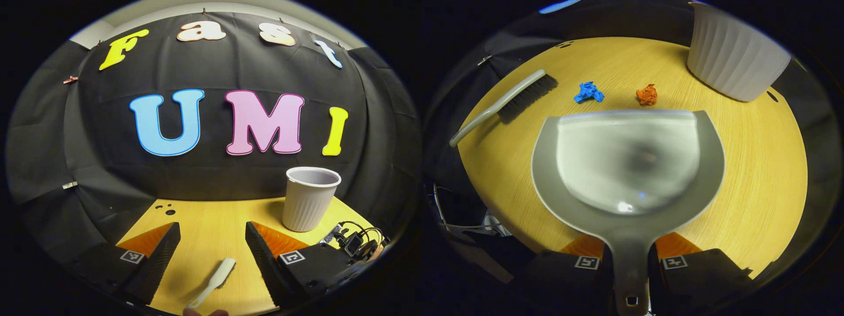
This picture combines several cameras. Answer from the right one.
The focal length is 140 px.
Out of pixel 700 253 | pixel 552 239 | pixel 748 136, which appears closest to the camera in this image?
pixel 700 253

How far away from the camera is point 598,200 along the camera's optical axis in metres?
0.142

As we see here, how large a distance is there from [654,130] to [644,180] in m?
0.068

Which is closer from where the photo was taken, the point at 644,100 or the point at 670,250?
the point at 670,250

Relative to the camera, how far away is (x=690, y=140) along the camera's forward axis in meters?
0.160

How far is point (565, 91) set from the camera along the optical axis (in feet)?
0.677

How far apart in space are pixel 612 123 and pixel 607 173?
0.070 m

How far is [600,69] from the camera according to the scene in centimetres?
23.0

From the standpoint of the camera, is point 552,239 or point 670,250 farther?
point 552,239

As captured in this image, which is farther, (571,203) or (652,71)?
(652,71)

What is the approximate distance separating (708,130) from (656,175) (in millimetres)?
86

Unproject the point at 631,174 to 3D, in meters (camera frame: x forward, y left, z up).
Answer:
(0.152, 0.002, -0.020)

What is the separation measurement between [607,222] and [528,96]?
0.266 metres

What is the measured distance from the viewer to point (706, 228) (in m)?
0.127

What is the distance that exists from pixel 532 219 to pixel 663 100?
0.857ft

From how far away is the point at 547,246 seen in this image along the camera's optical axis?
11.6 cm

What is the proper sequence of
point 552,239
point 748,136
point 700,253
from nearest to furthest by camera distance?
point 700,253 → point 552,239 → point 748,136

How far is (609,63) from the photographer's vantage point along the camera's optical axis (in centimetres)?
24.2

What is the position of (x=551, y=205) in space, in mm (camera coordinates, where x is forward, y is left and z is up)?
(105, 73, -48)

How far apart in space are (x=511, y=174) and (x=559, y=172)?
3.69 inches

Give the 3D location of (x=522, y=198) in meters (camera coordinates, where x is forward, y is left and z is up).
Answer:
(0.138, 0.149, -0.061)

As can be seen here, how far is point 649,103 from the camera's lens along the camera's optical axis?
0.185m

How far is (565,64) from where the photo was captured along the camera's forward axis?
0.845ft
